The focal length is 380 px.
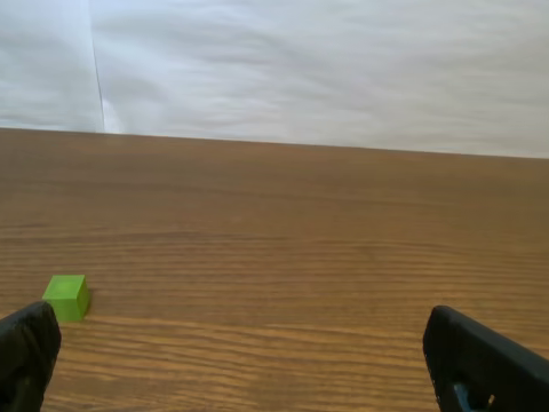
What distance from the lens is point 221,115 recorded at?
613mm

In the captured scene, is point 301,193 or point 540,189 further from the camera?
point 540,189

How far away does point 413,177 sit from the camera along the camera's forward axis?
0.578 metres

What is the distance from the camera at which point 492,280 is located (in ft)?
1.291

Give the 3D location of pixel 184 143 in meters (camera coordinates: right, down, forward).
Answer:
(-0.148, -0.102, 0.606)

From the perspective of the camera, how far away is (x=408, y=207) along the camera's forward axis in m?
0.501

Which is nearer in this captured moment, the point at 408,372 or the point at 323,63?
the point at 408,372

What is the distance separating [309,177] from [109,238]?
11.30 inches

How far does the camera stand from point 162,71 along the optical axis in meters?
0.569

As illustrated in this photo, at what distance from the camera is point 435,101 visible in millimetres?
625

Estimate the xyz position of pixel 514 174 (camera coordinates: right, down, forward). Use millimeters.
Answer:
(374, -49, 623)

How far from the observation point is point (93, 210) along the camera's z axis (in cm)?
42.5

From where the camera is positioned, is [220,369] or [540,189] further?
[540,189]

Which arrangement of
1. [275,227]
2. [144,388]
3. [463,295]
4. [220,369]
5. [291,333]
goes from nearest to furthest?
[144,388]
[220,369]
[291,333]
[463,295]
[275,227]

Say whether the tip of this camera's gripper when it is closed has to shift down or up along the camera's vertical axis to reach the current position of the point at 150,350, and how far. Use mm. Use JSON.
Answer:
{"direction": "down", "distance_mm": 78}

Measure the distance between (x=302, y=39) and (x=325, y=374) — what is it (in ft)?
1.528

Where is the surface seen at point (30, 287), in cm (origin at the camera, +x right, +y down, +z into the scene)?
(-21.8, 7.3, 31.3)

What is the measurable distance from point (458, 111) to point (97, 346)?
62.0cm

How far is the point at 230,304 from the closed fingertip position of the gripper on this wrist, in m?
0.235

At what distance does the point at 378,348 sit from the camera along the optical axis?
1.001 feet

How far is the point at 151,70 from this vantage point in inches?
22.30

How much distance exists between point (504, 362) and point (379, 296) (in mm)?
290

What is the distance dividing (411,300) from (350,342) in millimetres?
85

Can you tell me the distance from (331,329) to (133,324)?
0.163 metres

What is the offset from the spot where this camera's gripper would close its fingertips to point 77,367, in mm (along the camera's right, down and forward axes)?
(-133, 85, 156)

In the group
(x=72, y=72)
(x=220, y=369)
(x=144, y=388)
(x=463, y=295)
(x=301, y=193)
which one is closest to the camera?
(x=144, y=388)

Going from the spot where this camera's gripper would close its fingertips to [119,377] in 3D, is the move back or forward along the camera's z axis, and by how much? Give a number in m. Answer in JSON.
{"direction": "forward", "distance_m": 0.154}
